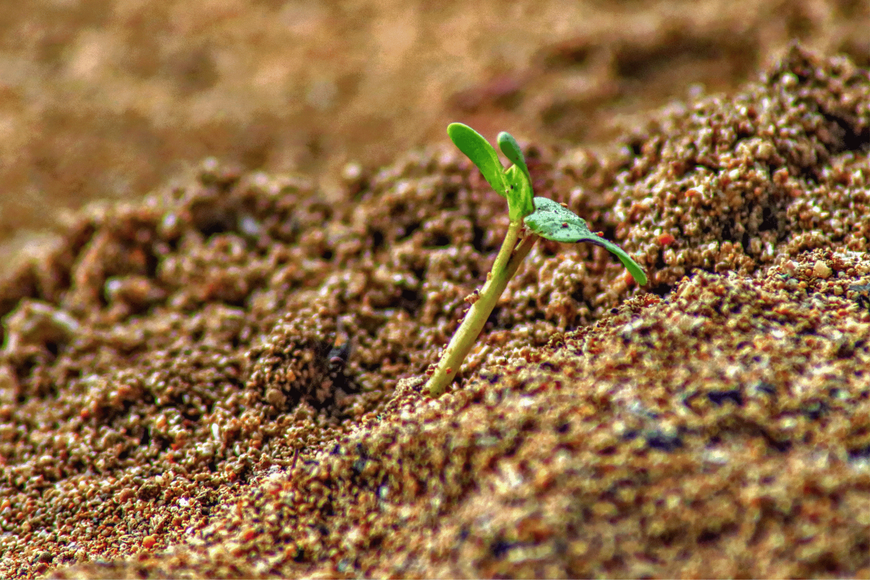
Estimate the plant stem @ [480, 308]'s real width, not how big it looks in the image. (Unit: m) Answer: 0.004 m.
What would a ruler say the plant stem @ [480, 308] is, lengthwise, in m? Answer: 0.035 m.
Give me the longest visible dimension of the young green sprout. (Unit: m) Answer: 0.046 m.
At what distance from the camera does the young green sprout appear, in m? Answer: 0.165 m.
